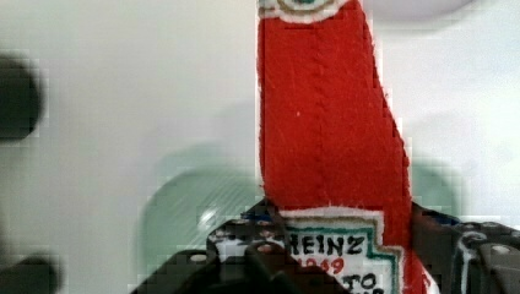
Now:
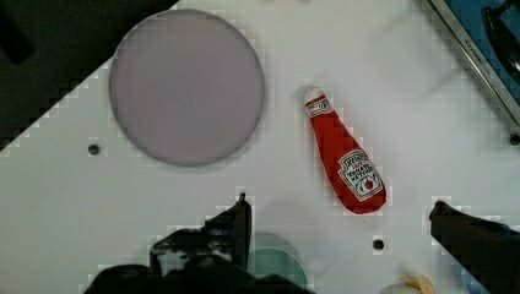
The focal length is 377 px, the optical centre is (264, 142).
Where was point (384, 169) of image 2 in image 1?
out of view
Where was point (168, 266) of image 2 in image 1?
on the gripper
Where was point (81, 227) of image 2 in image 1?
out of view
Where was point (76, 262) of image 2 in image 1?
out of view
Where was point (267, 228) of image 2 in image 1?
out of view
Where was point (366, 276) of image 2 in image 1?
out of view
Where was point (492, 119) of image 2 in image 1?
out of view
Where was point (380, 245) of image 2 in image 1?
out of view
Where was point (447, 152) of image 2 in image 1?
out of view
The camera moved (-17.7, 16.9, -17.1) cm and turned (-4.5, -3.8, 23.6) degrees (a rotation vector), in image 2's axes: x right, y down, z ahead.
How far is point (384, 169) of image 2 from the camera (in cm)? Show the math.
Match in image 1: out of view, so can't triangulate
Depth ≈ 59.2 cm
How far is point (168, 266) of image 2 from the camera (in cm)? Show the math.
Match in image 1: it moves with the camera, so can't triangulate
Depth ≈ 10.4 cm
